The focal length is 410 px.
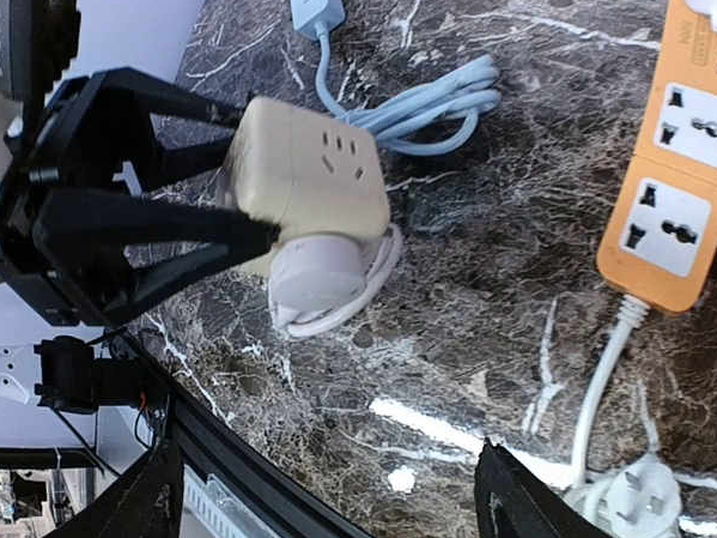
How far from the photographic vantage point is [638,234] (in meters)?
0.144

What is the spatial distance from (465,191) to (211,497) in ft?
1.186

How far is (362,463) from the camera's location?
25.1cm

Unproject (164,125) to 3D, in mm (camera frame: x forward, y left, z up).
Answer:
(565, 302, 225)

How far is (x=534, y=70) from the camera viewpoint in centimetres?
21.2

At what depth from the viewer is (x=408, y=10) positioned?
0.281m

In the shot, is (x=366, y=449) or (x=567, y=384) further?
(x=366, y=449)

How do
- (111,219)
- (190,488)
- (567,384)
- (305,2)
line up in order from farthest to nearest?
(190,488), (305,2), (567,384), (111,219)

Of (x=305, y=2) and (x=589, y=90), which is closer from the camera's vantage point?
(x=589, y=90)

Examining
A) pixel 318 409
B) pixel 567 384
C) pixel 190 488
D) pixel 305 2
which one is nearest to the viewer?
pixel 567 384

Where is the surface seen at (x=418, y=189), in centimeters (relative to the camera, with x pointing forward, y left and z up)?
(25.6, -3.8, 5.0)

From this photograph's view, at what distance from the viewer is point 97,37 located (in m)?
0.501

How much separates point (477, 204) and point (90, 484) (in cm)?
85.6

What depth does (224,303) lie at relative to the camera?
1.233 feet

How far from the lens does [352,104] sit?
0.997ft

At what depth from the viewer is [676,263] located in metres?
0.132

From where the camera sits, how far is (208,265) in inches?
5.62

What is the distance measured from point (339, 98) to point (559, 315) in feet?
0.773

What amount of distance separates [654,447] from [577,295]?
0.086 metres

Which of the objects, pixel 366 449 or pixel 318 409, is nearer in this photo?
pixel 366 449

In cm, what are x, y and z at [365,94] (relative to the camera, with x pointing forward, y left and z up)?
(29.7, -0.6, 13.4)

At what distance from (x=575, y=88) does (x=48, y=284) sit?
0.267 metres
